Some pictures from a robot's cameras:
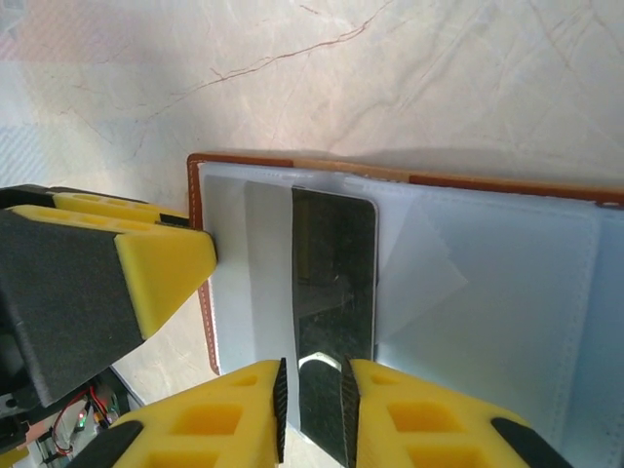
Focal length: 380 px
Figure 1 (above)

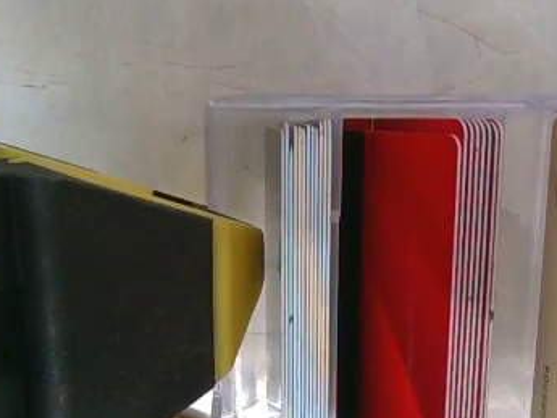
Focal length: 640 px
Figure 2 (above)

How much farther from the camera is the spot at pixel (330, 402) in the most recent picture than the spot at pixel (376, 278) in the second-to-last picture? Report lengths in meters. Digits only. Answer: 0.032
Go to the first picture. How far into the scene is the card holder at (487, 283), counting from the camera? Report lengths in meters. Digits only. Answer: 0.083
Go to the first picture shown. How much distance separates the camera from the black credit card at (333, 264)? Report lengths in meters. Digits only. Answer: 0.110
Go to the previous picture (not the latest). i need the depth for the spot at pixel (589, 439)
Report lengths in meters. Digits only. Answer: 0.077
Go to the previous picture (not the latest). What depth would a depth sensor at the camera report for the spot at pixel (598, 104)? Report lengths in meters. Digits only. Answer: 0.066
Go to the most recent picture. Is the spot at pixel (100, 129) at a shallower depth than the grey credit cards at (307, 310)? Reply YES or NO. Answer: NO
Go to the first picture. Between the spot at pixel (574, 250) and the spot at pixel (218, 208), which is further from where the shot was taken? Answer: spot at pixel (218, 208)
